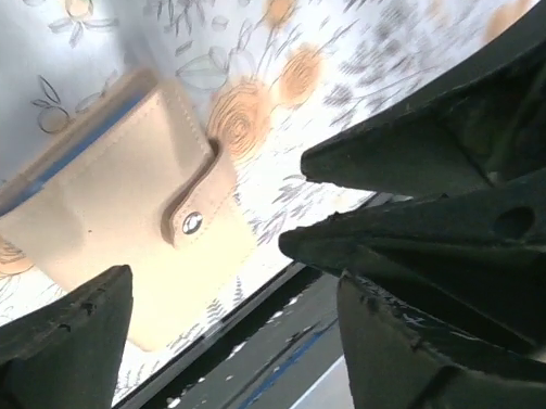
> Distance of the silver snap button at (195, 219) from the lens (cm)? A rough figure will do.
19 cm
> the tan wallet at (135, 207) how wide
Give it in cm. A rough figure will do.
8 cm
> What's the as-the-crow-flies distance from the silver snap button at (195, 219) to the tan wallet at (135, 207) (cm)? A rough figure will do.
3 cm
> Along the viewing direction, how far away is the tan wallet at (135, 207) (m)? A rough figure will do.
0.17 m
